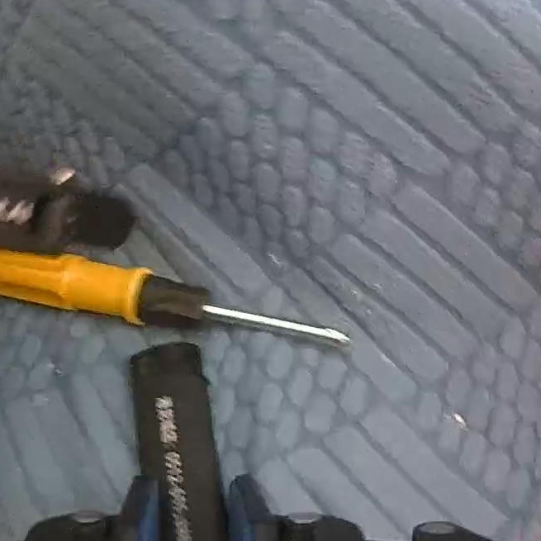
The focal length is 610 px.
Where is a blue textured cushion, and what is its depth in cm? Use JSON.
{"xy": [346, 123], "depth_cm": 13.7}
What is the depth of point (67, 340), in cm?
21.0
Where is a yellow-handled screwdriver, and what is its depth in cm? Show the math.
Position in the image: (57, 280)
Opposite edges: (137, 327), (148, 269)
Span in pixels = sqrt((148 - 137)^2 + (327 - 269)^2) = 59 px
Actual span: about 1.8 cm
Distance = focal length * actual span / span in pixels = 610 * 1.8 / 59 = 18.6 cm
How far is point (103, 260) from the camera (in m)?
0.20
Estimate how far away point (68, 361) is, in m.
0.21
